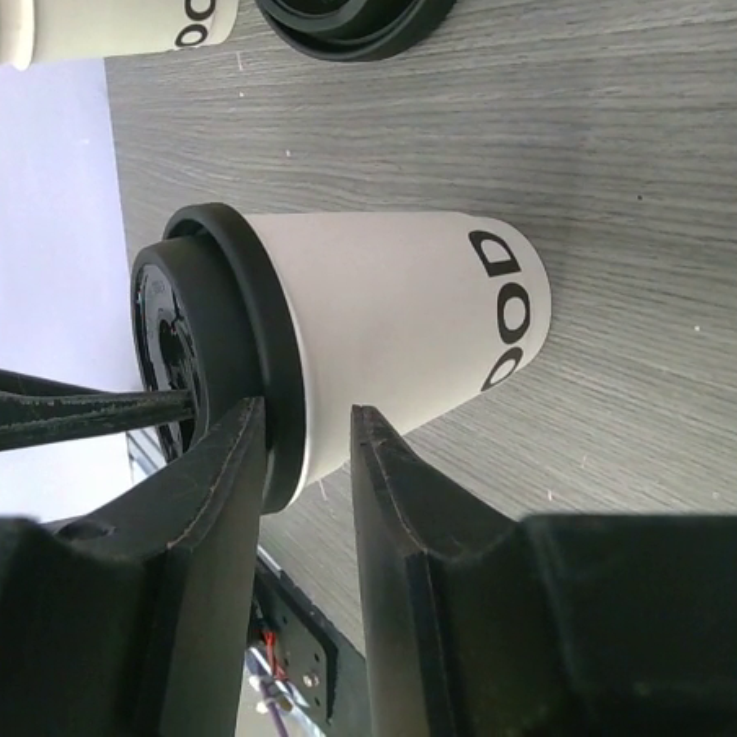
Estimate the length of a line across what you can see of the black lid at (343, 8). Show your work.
Real size ≈ 6.9 cm
Edges: (260, 8), (450, 8)
Apparent size = 450 - 260 = 190 px
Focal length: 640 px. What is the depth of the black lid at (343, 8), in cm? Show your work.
Depth = focal length · real size / apparent size = 640 · 6.9 / 190 = 23.2 cm
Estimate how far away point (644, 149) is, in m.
0.18
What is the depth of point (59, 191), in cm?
61.2
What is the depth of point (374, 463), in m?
0.10
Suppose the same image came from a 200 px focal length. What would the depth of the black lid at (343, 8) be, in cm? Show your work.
Depth = focal length · real size / apparent size = 200 · 6.9 / 190 = 7.3 cm
